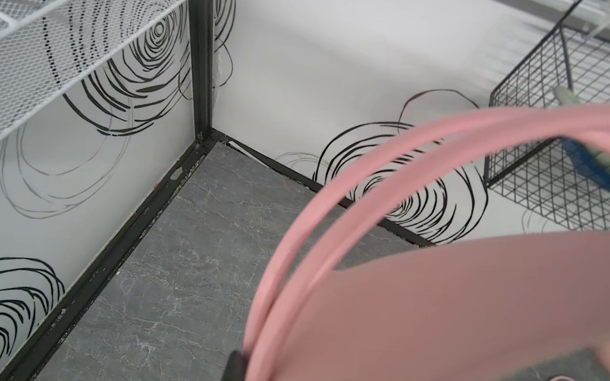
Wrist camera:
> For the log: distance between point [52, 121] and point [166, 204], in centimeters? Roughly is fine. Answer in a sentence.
Going straight from point [52, 121] to point [166, 204] covers 25 centimeters.
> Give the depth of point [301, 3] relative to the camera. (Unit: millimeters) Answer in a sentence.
From the viewpoint of this photo, point [301, 3] is 453 millimeters away.
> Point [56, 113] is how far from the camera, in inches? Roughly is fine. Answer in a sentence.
Point [56, 113] appears at a camera distance of 12 inches.
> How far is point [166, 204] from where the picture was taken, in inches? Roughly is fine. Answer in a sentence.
Relative to the camera, point [166, 204] sits at a depth of 21 inches.
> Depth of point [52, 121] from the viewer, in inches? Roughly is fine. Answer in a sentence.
The depth of point [52, 121] is 12 inches.
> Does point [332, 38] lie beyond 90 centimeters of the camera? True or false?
False
